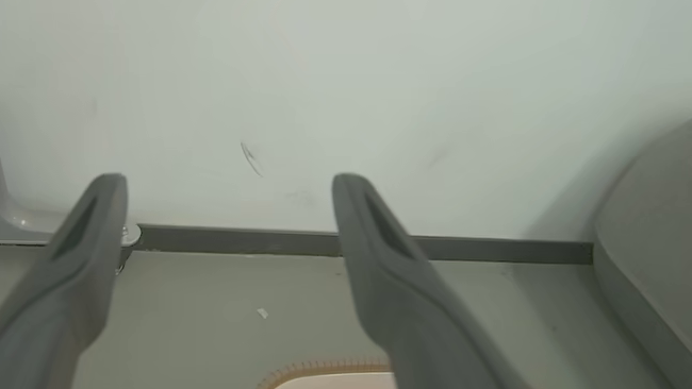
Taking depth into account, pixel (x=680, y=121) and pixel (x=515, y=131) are 22.4 cm apart.
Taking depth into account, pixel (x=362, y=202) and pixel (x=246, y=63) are 53.8 cm apart.
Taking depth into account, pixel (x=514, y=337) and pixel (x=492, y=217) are 16.6 cm apart.
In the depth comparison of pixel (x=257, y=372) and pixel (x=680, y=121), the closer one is pixel (x=257, y=372).
